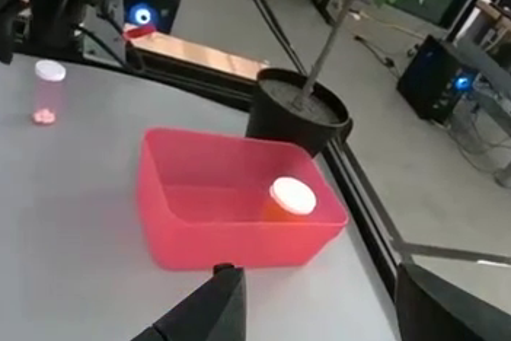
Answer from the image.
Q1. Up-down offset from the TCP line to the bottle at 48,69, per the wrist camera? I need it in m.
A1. up: 0.023 m

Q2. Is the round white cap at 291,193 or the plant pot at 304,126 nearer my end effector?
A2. the round white cap

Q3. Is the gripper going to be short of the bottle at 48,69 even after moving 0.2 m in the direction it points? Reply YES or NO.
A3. YES

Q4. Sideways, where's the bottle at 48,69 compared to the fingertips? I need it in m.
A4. left: 0.239 m

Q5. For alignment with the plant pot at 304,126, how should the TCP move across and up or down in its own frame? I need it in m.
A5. right: 0.006 m, down: 0.040 m

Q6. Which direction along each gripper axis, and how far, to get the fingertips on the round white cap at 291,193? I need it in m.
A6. left: 0.008 m, down: 0.088 m, forward: 0.328 m

